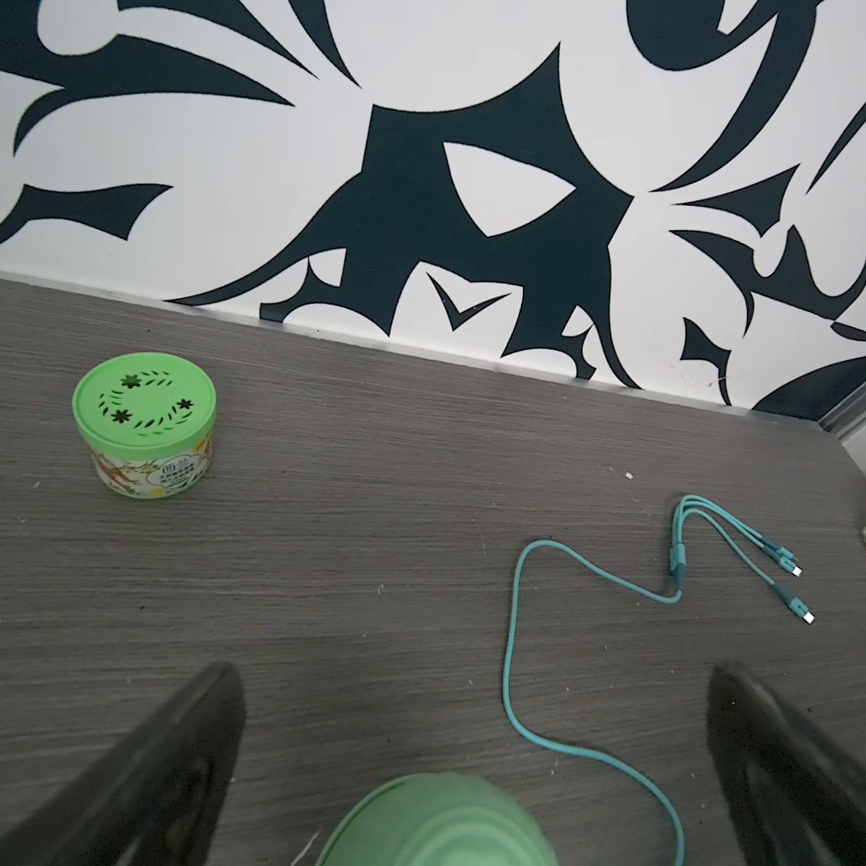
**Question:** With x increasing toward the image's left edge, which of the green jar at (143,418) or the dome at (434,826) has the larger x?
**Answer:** the green jar

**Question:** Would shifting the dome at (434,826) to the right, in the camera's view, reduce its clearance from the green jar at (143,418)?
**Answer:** no

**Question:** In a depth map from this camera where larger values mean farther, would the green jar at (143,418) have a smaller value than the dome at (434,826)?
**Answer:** no

